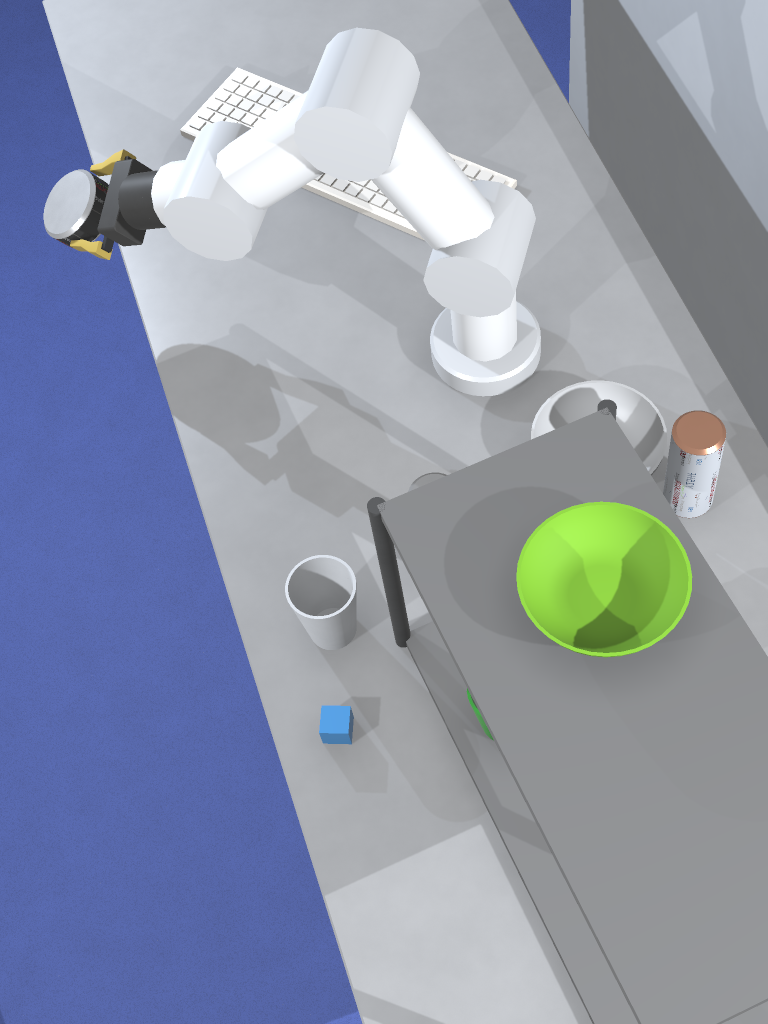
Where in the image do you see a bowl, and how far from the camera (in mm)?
[604, 579], 1165 mm

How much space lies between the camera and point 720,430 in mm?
1400

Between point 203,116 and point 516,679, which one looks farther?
point 203,116

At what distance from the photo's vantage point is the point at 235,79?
1883 mm

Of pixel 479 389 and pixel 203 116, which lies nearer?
pixel 479 389

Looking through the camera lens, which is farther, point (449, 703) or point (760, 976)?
point (449, 703)

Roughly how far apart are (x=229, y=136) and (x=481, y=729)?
0.651 metres

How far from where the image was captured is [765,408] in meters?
2.117

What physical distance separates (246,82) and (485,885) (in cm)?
110.9

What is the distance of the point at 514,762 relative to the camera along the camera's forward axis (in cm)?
109.8

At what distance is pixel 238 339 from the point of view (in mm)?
1685

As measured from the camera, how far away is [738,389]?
2.202m

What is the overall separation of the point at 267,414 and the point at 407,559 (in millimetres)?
481

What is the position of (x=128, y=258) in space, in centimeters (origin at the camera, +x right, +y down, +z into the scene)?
(-32.0, -31.7, 176.5)

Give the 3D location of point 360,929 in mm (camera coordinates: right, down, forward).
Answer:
(-22, 391, 1322)

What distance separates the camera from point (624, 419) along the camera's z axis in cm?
156.0

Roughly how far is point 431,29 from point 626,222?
0.432m

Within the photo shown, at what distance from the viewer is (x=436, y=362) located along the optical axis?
63.30 inches

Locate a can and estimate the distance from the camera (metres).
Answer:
[75,207], 1.586 metres
